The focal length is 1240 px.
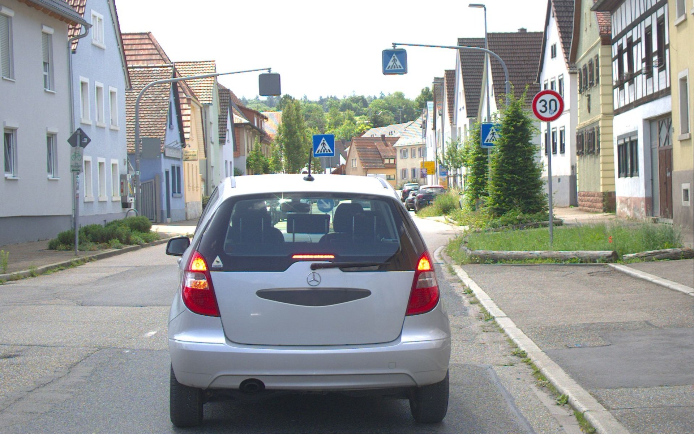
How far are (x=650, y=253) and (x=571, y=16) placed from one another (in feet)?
131

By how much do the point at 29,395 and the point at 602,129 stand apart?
40575 mm

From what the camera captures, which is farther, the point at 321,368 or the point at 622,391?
the point at 622,391

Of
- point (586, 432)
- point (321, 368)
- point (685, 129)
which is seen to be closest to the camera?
point (321, 368)

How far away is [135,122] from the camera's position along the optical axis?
45685 mm

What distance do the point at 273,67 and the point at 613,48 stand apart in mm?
12631

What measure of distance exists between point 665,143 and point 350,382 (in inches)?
1174

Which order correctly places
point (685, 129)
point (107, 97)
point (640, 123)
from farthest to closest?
point (107, 97) → point (640, 123) → point (685, 129)

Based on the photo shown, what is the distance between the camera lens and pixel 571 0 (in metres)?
59.2

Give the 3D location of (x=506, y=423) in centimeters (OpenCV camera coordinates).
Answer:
(105, 136, 803)

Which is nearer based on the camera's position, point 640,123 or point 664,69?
point 664,69

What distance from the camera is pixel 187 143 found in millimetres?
56512

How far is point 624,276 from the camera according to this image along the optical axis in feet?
62.0

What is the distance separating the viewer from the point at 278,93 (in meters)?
46.9

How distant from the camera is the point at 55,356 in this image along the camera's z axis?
36.6ft

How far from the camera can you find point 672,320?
42.2 ft

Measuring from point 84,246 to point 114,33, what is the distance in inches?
584

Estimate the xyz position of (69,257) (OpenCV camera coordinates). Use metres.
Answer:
(-5.72, 0.93, 25.80)

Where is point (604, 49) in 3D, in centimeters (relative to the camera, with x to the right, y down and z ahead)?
(1004, -626, 4784)

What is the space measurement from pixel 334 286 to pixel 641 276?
12.1 meters

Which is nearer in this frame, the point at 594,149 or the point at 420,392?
the point at 420,392

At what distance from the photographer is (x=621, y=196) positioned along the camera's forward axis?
45.3 m

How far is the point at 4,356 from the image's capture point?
11.1m
